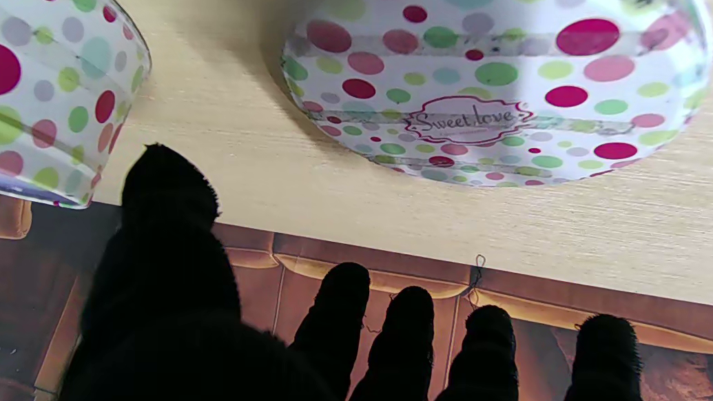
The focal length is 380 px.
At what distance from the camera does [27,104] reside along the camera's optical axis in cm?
11.0

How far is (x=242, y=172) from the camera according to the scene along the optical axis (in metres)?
0.304

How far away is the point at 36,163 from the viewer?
0.375 feet

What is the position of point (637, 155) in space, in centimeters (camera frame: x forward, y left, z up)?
(13.8, -10.1, 1.6)

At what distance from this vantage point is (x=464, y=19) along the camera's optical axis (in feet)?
0.293

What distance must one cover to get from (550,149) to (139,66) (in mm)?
164

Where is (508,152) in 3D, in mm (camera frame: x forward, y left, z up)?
(150, -60, 19)

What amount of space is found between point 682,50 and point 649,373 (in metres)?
0.608

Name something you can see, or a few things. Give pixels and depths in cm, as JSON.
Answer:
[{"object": "polka-dot lid", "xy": [499, 69], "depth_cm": 10.3}]

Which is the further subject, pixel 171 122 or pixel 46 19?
pixel 171 122

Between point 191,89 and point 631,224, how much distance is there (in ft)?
0.869

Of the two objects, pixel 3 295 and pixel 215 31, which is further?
pixel 3 295

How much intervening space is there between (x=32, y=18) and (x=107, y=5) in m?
0.024

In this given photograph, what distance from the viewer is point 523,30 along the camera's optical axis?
0.089 metres

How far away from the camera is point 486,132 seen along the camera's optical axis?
0.453 feet

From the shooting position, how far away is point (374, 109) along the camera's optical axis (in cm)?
13.5

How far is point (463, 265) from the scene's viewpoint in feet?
2.053
